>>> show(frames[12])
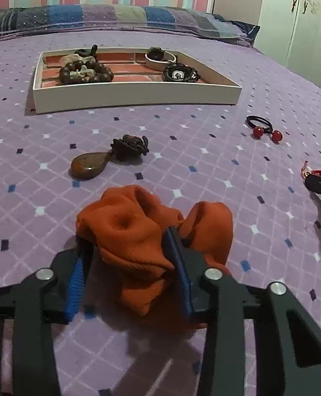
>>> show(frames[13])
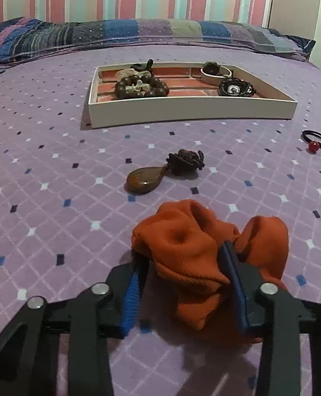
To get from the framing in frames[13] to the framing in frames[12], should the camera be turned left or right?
Right
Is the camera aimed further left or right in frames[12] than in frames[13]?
Right
